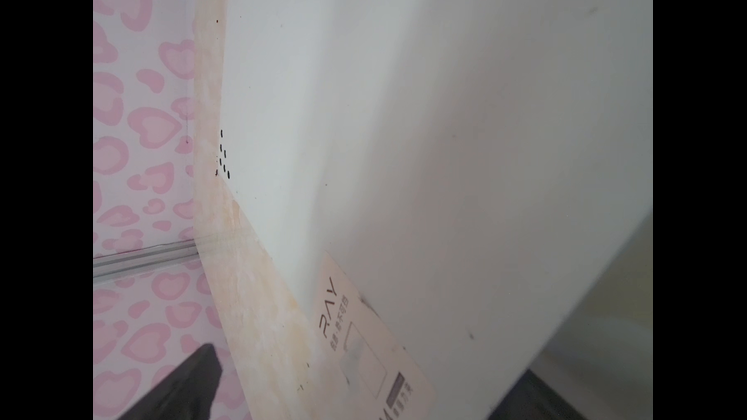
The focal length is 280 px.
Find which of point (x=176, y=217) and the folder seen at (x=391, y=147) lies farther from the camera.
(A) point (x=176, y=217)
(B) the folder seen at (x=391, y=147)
(A) point (x=176, y=217)
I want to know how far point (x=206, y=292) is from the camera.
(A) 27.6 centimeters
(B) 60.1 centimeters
(B) 60.1 centimeters
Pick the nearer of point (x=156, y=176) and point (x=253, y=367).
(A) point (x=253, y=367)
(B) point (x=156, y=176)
(A) point (x=253, y=367)
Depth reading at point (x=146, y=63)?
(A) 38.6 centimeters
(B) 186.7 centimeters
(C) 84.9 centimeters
(A) 38.6 centimeters
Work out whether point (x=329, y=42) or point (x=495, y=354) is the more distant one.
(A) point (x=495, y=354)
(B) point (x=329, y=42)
(B) point (x=329, y=42)
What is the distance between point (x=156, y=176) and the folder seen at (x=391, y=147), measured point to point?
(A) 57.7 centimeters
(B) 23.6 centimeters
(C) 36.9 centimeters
(A) 57.7 centimeters
